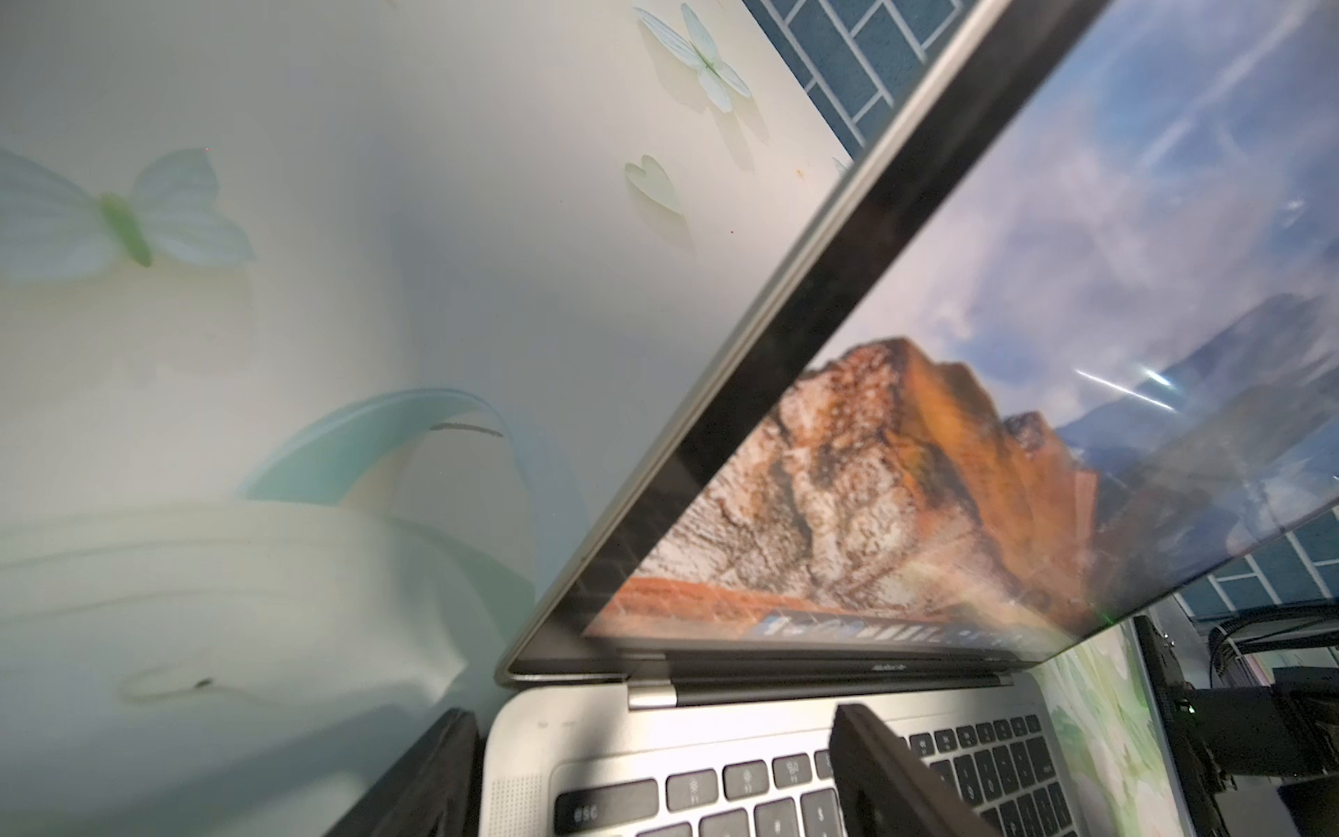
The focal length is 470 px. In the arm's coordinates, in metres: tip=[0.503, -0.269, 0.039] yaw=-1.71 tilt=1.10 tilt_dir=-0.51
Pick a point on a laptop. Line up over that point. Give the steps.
Laptop: at (788, 577)
Where the gripper would land: (613, 716)
Error right in the picture ~ 0.021 m
Error up in the picture ~ 0.025 m
Picture right, in the arm's axes = (cos(yaw), sin(yaw)) = (cos(-1.71), sin(-1.71)) = (-0.139, -0.990)
Picture up, in the arm's axes = (-sin(yaw), cos(yaw)) = (0.990, -0.139)
Move = error right * picture right + error up * picture up = 0.021 * (-0.139, -0.990) + 0.025 * (0.990, -0.139) = (0.022, -0.024) m
Goal = tip + move = (0.503, -0.269) + (0.022, -0.024) = (0.525, -0.293) m
Distance to move = sqrt(0.022**2 + (-0.024)**2) = 0.033 m
Already lined up (within 0.02 m)? 0.033 >= 0.02, so no
